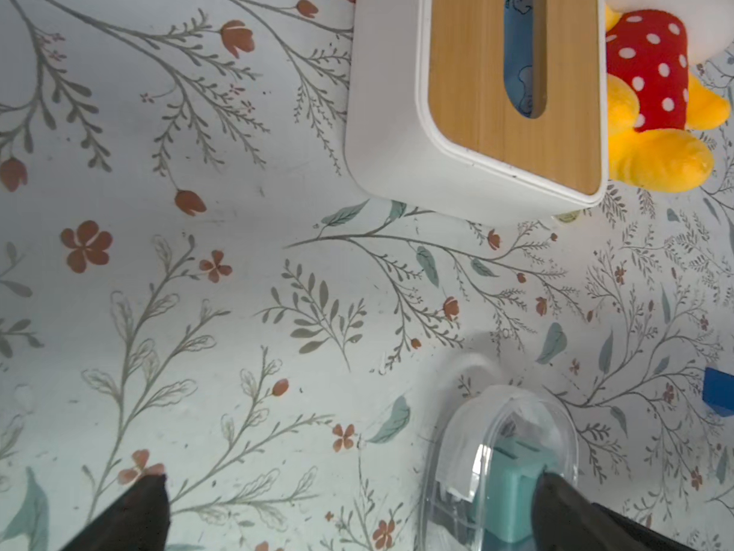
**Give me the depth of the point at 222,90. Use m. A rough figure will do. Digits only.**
0.17

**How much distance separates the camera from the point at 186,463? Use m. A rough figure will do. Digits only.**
0.15

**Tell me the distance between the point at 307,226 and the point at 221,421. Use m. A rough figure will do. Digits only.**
0.08

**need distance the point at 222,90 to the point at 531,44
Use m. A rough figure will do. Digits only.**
0.15

